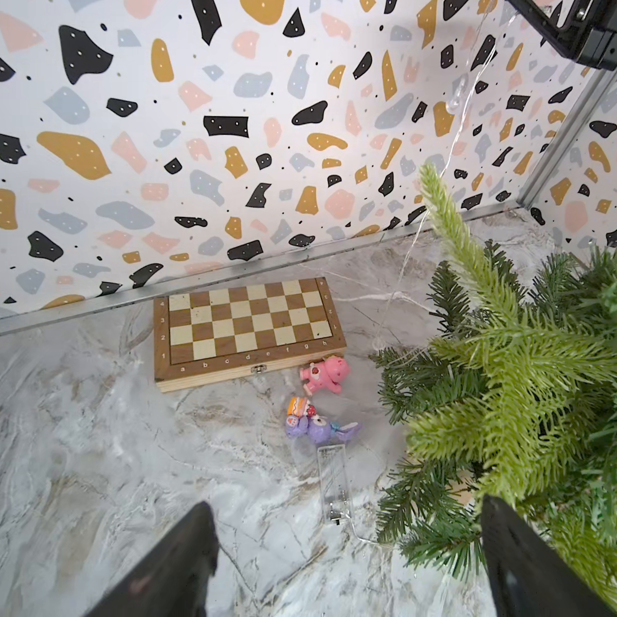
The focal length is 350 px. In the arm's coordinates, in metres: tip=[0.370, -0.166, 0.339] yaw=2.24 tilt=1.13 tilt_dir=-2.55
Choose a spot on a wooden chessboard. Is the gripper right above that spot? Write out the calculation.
Wooden chessboard: at (232, 332)
Spot straight below the gripper: (296, 580)
Offset right in the image ~ -0.110 m
Offset up in the image ~ 0.245 m
Image right, in the arm's axes = (cos(yaw), sin(yaw)) = (cos(2.24), sin(2.24)) = (-0.620, 0.784)
Image up, in the arm's axes = (-sin(yaw), cos(yaw)) = (-0.784, -0.620)
Move = offset right * image right + offset up * image up = -0.110 * (-0.620, 0.784) + 0.245 * (-0.784, -0.620) = (-0.124, -0.238) m
Target = tip + move = (0.370, -0.166) + (-0.124, -0.238) = (0.246, -0.404) m
Distance to move = sqrt((-0.124)**2 + (-0.238)**2) = 0.268 m
Lined up (within 0.02 m)? 0.268 >= 0.02, so no
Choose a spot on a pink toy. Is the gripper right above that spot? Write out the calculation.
Pink toy: at (324, 374)
Spot straight below the gripper: (296, 580)
Offset right in the image ~ 0.015 m
Offset up in the image ~ 0.205 m
Image right, in the arm's axes = (cos(yaw), sin(yaw)) = (cos(2.24), sin(2.24)) = (-0.620, 0.784)
Image up, in the arm's axes = (-sin(yaw), cos(yaw)) = (-0.784, -0.620)
Move = offset right * image right + offset up * image up = 0.015 * (-0.620, 0.784) + 0.205 * (-0.784, -0.620) = (-0.170, -0.115) m
Target = tip + move = (0.370, -0.166) + (-0.170, -0.115) = (0.200, -0.281) m
Distance to move = sqrt((-0.170)**2 + (-0.115)**2) = 0.205 m
Lined up (within 0.02 m)? 0.205 >= 0.02, so no
